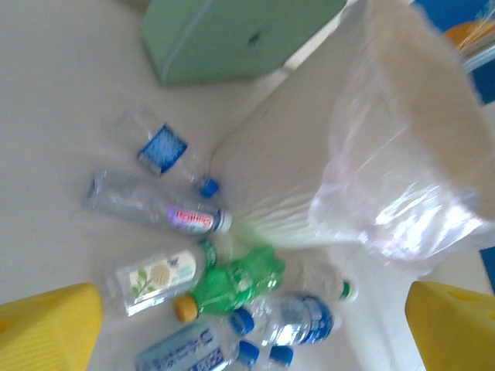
offset fingertips→the blue cap at (241, 320), gripper frame, all three axes
Answer: It needs 1.1 cm to the left, 24.5 cm down and 19.9 cm forward.
For alignment with the green bottle, what lateral step should the arm take?
Answer: Around 2.4 cm to the left.
What depth does the camera see the green bottle at?
Answer: Maybe 36.6 cm.
